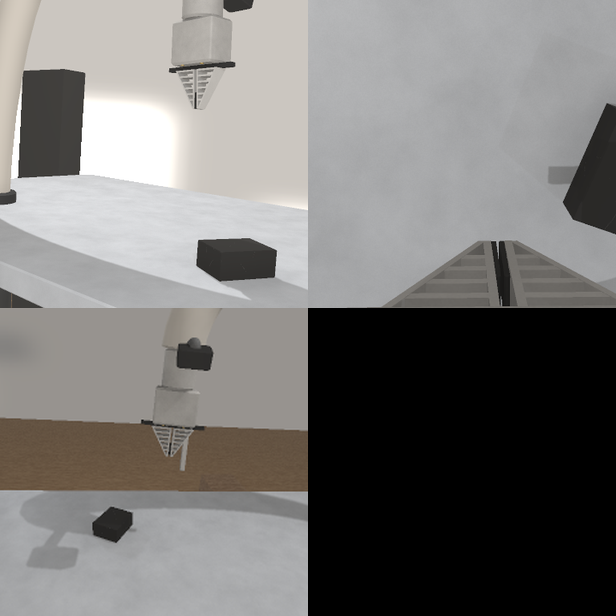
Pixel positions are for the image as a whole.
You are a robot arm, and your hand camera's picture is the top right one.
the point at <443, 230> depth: 366 mm.
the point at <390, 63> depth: 336 mm.
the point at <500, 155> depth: 354 mm.
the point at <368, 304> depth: 379 mm.
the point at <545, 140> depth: 352 mm.
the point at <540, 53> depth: 337 mm.
